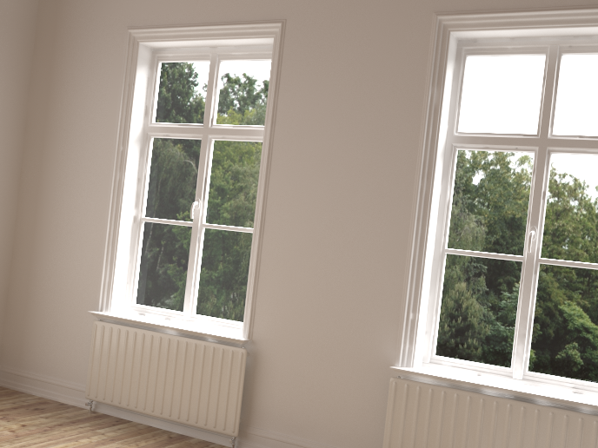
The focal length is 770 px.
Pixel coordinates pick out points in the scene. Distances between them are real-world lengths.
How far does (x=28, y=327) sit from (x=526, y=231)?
3526 millimetres

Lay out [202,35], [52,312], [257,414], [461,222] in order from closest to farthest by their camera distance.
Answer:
1. [461,222]
2. [257,414]
3. [202,35]
4. [52,312]

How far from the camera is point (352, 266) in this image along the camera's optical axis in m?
4.38

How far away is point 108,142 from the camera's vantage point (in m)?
5.28

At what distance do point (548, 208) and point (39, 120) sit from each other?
11.8 ft

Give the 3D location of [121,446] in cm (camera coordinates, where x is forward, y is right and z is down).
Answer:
(440, -103, 129)

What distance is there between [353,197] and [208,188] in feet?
3.82

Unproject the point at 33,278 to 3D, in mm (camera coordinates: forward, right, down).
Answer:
(5524, -1914, 391)

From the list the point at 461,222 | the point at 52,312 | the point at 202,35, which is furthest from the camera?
the point at 52,312

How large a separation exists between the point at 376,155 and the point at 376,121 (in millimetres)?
192

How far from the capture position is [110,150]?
17.3 ft

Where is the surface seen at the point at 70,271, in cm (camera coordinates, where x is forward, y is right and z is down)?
(536, -160, 33)

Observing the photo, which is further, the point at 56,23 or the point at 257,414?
the point at 56,23

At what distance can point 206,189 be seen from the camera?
511 cm

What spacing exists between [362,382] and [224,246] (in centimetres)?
134

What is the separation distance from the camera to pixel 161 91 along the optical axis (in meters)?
5.36

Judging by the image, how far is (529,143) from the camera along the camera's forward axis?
4140 mm

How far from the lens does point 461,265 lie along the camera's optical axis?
14.1 ft

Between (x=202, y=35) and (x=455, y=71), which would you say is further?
(x=202, y=35)

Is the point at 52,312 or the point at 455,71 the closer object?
the point at 455,71

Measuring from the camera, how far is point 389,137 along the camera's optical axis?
433 centimetres

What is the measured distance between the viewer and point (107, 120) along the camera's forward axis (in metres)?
5.30

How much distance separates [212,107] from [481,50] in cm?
179
